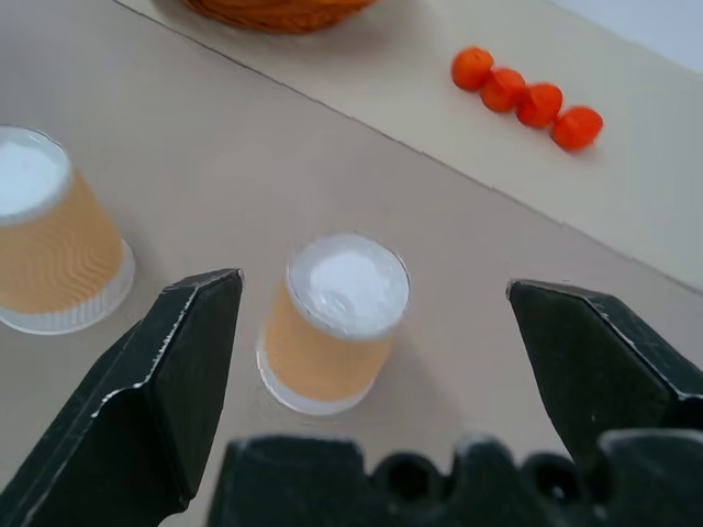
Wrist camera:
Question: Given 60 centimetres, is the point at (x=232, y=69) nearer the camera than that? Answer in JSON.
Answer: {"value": true}

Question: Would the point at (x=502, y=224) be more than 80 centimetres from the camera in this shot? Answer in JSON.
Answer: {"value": false}

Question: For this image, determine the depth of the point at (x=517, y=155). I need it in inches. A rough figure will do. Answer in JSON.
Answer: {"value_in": 16}

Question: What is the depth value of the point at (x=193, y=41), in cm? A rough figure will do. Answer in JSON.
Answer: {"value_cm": 38}

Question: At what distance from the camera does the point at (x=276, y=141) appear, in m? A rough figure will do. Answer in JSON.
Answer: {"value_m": 0.34}

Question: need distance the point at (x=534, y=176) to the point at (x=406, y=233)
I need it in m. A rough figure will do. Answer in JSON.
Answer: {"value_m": 0.15}

